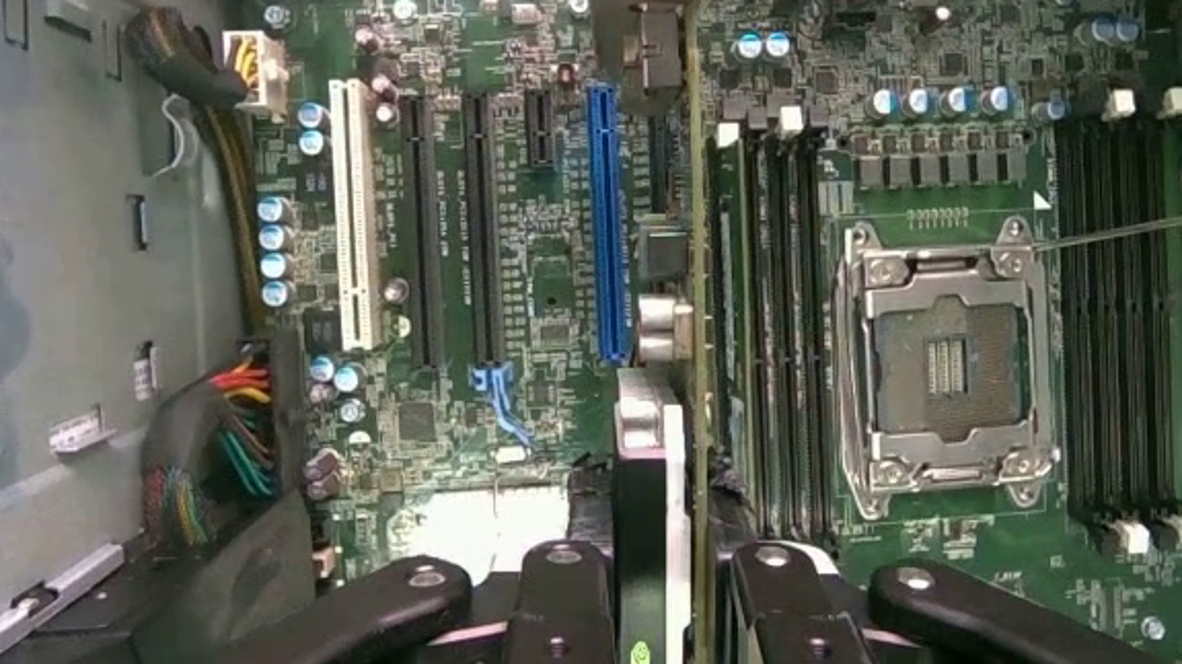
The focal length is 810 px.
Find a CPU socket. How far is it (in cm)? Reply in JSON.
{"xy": [942, 327], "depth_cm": 27.9}
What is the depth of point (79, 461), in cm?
17.7
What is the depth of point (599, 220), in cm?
27.1
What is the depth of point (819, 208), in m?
0.276
